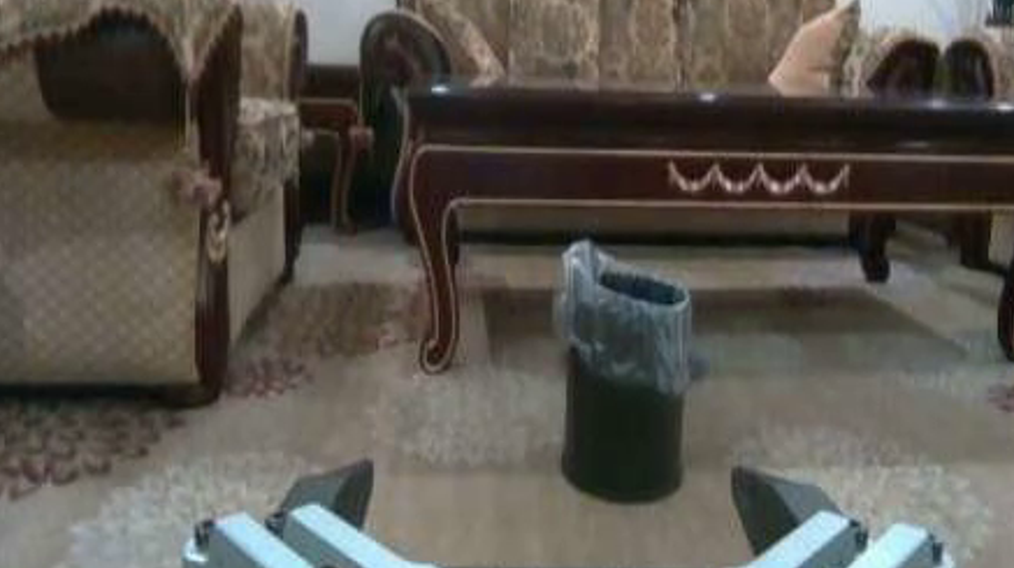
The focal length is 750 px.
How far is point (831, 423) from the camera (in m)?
1.579
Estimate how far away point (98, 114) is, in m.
1.358
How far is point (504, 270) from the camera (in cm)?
254.3
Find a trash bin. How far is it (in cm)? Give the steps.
Pixel: (623, 318)
Opposite edges: (569, 372), (687, 372)
Apparent size = 687 - 569 = 118 px
Actual size ≈ 20.1 cm
Distance = focal length · actual size / apparent size = 750 · 20.1 / 118 = 127.8 cm
